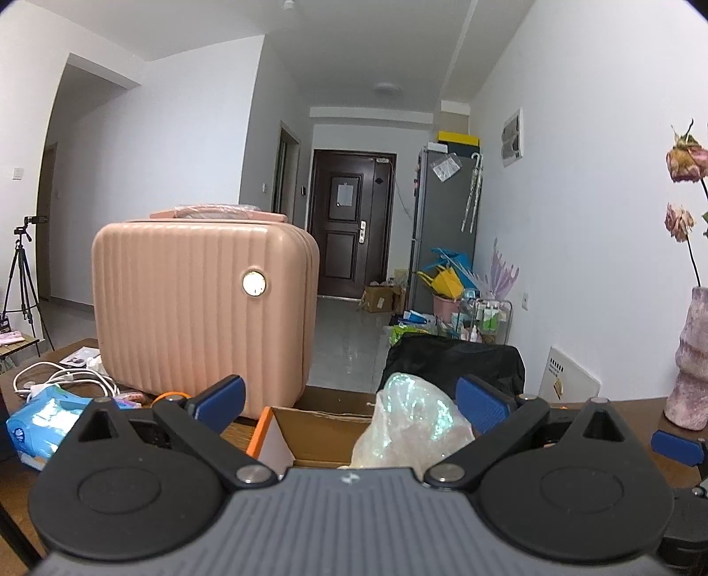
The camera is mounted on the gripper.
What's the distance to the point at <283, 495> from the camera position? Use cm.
Around 5.2 centimetres
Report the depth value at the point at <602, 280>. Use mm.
Around 957 millimetres
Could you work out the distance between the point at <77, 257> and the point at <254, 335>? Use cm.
Around 379.6 centimetres
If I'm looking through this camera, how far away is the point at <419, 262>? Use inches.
Around 112.4 inches
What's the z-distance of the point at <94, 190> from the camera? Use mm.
Around 2539 millimetres
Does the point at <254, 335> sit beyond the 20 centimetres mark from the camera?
Yes
